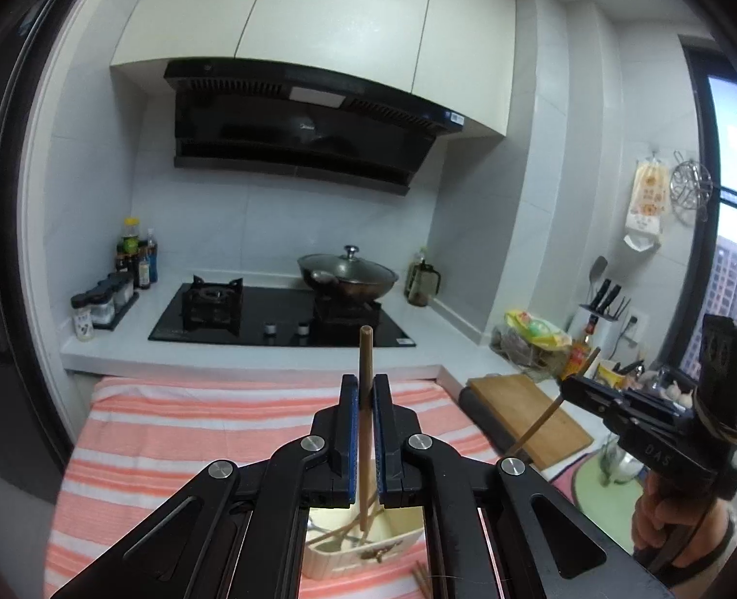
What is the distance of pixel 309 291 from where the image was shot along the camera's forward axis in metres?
1.146

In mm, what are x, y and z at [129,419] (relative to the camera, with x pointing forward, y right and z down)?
(412, -468, 233)

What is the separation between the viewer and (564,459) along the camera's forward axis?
455 millimetres

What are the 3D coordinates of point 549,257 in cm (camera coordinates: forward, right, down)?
(91.6, 63.8, -15.0)

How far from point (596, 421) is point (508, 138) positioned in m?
0.925

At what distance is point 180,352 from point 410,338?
25.40 inches

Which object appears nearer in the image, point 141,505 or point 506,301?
point 141,505

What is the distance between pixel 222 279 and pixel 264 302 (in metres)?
0.240

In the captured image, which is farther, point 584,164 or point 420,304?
point 420,304

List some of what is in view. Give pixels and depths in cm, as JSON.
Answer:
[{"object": "cream utensil box", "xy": [364, 549], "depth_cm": 23.7}, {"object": "striped cloth", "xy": [195, 422], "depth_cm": 47.7}]

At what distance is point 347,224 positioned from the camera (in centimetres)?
117.9

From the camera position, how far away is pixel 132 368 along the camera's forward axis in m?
0.502

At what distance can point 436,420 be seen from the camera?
2.110ft

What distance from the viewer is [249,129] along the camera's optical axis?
0.776 meters

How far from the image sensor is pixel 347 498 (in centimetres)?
6.6

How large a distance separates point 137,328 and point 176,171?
60.3cm

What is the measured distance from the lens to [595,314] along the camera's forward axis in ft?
2.336
